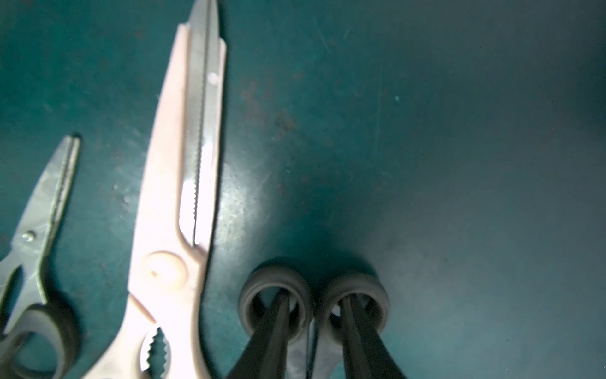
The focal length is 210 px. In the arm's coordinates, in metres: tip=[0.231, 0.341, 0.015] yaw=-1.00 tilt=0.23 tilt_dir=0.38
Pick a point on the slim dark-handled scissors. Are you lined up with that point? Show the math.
Slim dark-handled scissors: at (275, 270)
Spot straight below the gripper: (314, 310)
Error right in the image ~ -0.017 m
Error up in the image ~ 0.019 m
Image right, in the arm's axes = (cos(yaw), sin(yaw)) = (cos(-1.00), sin(-1.00)) = (0.540, -0.841)
Image up, in the arm's axes = (-sin(yaw), cos(yaw)) = (0.841, 0.540)
Move = error right * image right + error up * image up = -0.017 * (0.540, -0.841) + 0.019 * (0.841, 0.540) = (0.007, 0.025) m
Target = tip + move = (0.231, 0.341) + (0.007, 0.025) = (0.238, 0.366) m
Distance to move = sqrt(0.007**2 + 0.025**2) = 0.026 m
Lined up (within 0.02 m)? 0.026 >= 0.02, so no
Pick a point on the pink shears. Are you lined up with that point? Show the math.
Pink shears: at (171, 183)
Spot straight below the gripper: (314, 310)
Error right in the image ~ -0.054 m
Error up in the image ~ 0.055 m
Image right, in the arm's axes = (cos(yaw), sin(yaw)) = (cos(-1.00), sin(-1.00)) = (0.540, -0.841)
Image up, in the arm's axes = (-sin(yaw), cos(yaw)) = (0.841, 0.540)
Move = error right * image right + error up * image up = -0.054 * (0.540, -0.841) + 0.055 * (0.841, 0.540) = (0.017, 0.075) m
Target = tip + move = (0.231, 0.341) + (0.017, 0.075) = (0.248, 0.416) m
Distance to move = sqrt(0.017**2 + 0.075**2) = 0.077 m
Lined up (within 0.02 m)? 0.077 >= 0.02, so no
